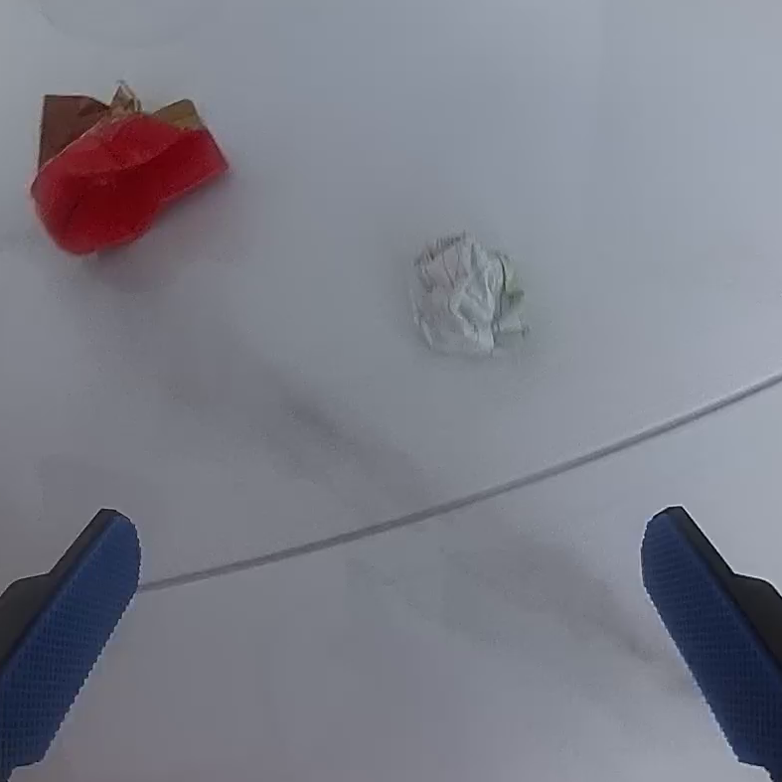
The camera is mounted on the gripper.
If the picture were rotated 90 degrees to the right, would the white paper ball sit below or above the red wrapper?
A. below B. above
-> A
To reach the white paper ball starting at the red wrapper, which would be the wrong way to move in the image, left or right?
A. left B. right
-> A
